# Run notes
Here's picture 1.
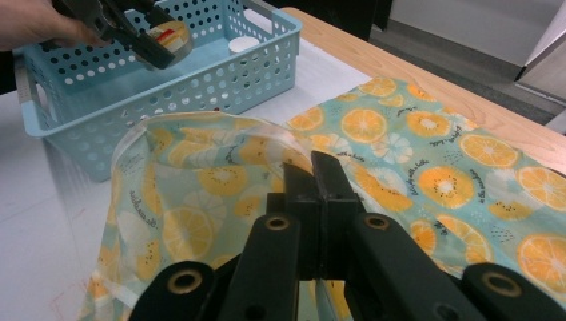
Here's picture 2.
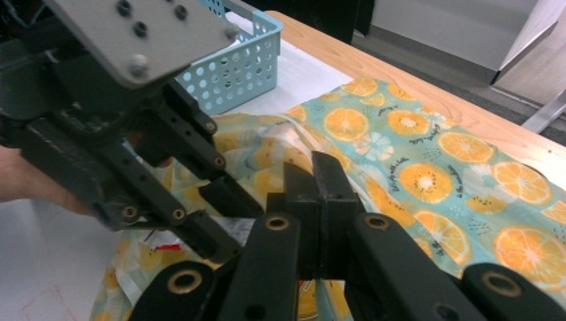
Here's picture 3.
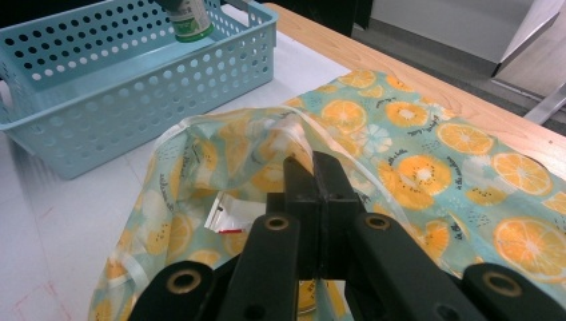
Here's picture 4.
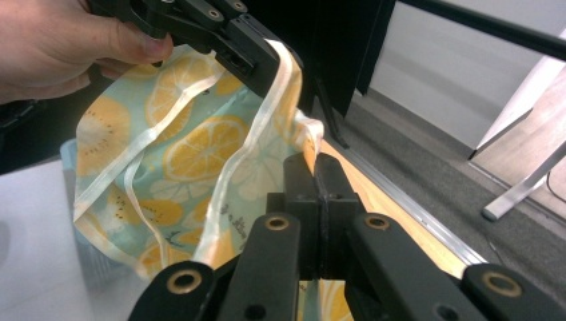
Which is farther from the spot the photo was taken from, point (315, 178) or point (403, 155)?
point (403, 155)
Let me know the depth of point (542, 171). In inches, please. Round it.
51 inches
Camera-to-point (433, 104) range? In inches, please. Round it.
63 inches
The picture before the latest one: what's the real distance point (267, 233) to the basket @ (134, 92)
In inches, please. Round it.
10 inches
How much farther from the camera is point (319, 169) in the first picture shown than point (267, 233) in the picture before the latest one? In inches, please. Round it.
1 inch
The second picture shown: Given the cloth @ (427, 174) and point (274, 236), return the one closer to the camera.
point (274, 236)
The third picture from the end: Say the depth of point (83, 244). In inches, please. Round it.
10 inches
